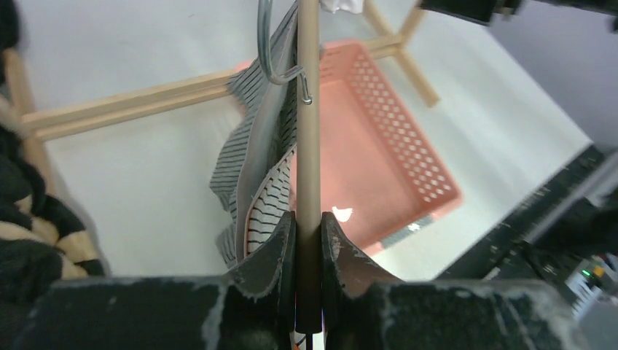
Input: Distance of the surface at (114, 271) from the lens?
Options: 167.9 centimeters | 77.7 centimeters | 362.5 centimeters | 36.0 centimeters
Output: 36.0 centimeters
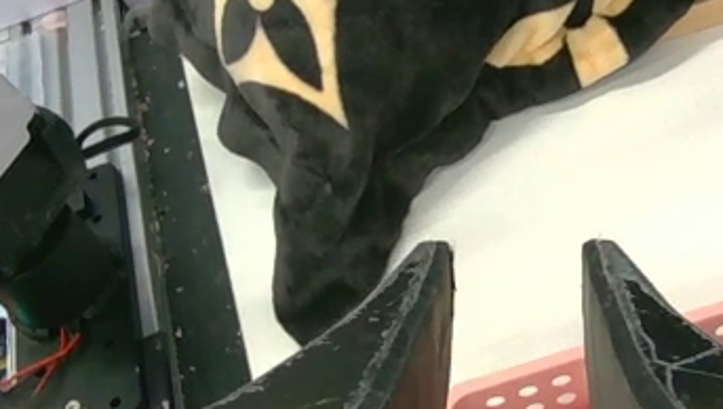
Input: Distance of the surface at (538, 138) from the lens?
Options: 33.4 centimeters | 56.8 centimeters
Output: 56.8 centimeters
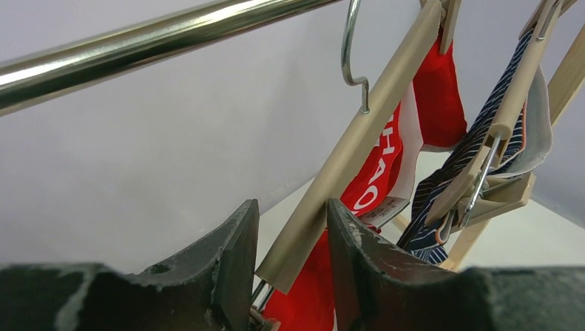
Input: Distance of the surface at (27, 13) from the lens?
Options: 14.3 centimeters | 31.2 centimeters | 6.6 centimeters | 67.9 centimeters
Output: 31.2 centimeters
